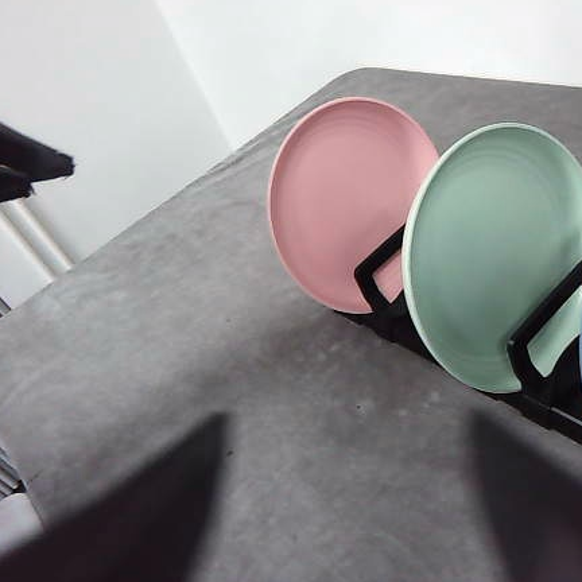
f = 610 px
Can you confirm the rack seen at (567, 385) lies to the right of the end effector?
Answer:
Yep.
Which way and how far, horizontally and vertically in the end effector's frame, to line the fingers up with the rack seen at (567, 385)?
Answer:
Right: 0.167 meters / down: 0.165 meters.
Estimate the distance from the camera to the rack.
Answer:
About 0.457 meters.
